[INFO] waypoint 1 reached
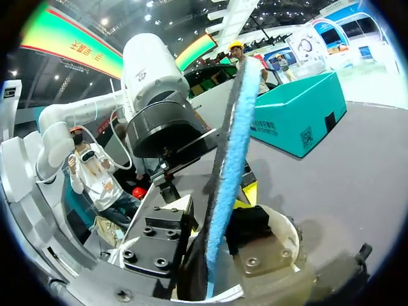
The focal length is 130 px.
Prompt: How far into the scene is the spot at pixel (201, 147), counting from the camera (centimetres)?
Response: 16.5 centimeters

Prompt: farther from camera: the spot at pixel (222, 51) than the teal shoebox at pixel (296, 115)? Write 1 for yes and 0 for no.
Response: 1

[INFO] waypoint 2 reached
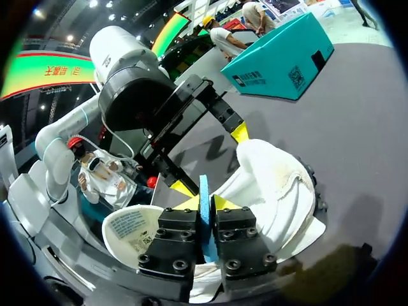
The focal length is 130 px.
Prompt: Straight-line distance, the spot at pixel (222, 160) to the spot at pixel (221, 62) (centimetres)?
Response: 243.7 centimeters

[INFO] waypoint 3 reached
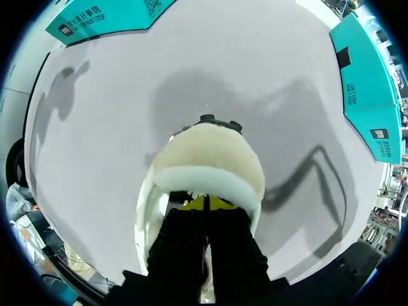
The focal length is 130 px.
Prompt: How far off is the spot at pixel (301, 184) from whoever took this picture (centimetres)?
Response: 15.9 centimeters

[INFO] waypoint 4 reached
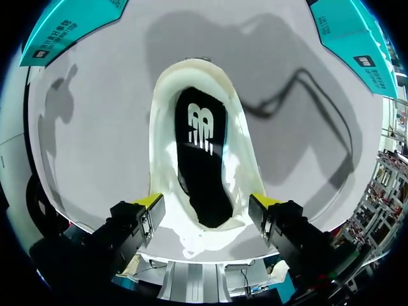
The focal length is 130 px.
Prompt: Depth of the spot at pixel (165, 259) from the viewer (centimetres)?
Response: 31.0 centimeters

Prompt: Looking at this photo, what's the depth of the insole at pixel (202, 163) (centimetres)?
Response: 15.8 centimeters

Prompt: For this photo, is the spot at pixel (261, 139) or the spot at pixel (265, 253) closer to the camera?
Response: the spot at pixel (261, 139)

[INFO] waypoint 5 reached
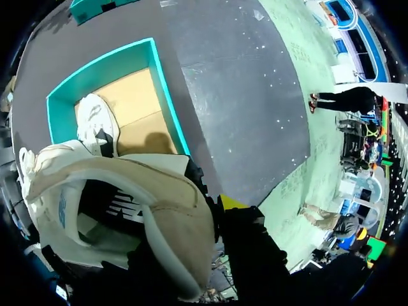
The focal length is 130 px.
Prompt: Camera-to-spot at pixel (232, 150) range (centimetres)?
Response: 132.9 centimeters

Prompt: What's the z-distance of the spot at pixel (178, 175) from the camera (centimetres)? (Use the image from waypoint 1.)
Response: 68.6 centimeters

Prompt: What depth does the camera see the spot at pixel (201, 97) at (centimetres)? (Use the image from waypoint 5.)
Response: 116.3 centimeters

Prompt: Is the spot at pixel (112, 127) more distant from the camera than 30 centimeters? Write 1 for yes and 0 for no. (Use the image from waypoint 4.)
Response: 0

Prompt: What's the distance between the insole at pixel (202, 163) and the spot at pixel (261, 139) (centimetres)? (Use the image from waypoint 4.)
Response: 10.1 centimeters

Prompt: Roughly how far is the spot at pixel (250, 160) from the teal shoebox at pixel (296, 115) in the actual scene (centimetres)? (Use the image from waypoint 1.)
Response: 21.8 centimeters

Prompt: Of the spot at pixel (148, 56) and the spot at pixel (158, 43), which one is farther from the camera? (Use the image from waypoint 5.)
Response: the spot at pixel (158, 43)

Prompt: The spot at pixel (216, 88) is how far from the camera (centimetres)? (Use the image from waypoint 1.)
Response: 237.4 centimeters

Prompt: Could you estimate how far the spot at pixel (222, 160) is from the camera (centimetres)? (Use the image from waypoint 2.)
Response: 33.8 centimeters

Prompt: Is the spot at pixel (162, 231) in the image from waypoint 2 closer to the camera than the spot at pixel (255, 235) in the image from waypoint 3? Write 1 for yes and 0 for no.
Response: 1

